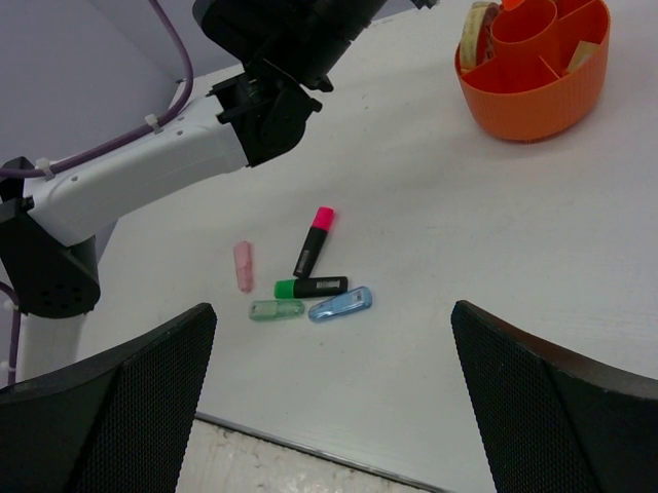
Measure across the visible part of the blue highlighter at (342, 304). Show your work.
True size ≈ 8.7 cm
Opposite edges: (308, 316), (372, 294)
Size in the image = √((372 − 308)² + (316 − 294)²) = 68 px
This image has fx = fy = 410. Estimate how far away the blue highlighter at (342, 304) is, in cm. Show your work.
Depth = focal length × true size ÷ size in the image = 410 × 8.7 ÷ 68 = 52.5 cm
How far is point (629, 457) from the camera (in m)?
0.062
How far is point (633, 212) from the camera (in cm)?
38.9
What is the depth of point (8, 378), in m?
0.414
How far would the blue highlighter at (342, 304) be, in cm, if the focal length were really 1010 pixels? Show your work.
Depth = focal length × true size ÷ size in the image = 1010 × 8.7 ÷ 68 = 129.2 cm
